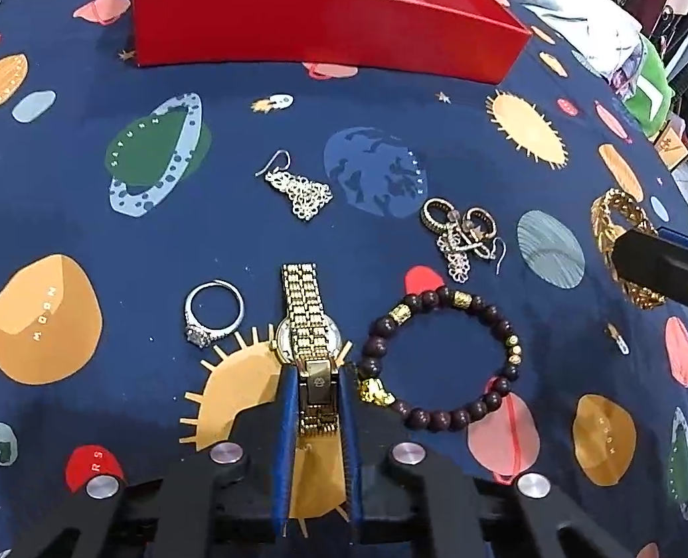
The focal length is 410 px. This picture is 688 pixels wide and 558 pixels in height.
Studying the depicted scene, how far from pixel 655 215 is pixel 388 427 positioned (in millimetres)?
314

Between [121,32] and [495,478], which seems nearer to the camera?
[495,478]

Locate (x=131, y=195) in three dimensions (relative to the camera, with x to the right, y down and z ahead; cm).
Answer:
(-8.2, -3.2, 14.1)

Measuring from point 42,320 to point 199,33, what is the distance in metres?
0.150

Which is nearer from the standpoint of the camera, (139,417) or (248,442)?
(248,442)

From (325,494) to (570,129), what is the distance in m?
0.301

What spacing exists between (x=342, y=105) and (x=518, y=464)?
0.184 m

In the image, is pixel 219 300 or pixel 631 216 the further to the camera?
pixel 631 216

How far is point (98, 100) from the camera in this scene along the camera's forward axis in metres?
0.157

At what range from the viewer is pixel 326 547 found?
0.106 metres

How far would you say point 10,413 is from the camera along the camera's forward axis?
9.3cm

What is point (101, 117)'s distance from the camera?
0.153 metres

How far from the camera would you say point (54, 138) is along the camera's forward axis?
14.2cm

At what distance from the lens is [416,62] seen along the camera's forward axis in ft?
0.730

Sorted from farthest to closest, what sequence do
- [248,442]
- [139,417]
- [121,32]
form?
[121,32] > [139,417] > [248,442]

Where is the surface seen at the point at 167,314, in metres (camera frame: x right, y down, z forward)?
(-0.058, 0.012, 0.126)

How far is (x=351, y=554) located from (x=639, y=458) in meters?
0.156

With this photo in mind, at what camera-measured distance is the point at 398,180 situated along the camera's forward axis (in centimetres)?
18.4

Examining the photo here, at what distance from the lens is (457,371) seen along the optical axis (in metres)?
0.149

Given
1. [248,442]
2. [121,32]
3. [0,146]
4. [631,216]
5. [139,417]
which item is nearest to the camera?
[248,442]

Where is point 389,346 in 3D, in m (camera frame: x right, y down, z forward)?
(0.017, 0.024, 0.146)

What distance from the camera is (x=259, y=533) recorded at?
0.062 metres

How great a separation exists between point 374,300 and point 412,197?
0.188 feet
